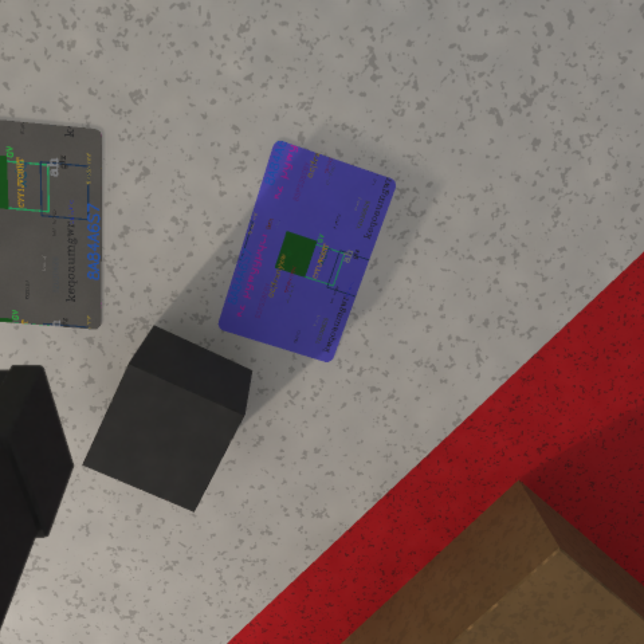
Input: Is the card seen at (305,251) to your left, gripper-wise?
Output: yes
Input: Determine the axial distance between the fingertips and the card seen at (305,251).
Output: 0.170 meters
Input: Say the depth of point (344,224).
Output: 0.294 meters
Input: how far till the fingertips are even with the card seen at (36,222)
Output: 0.171 meters
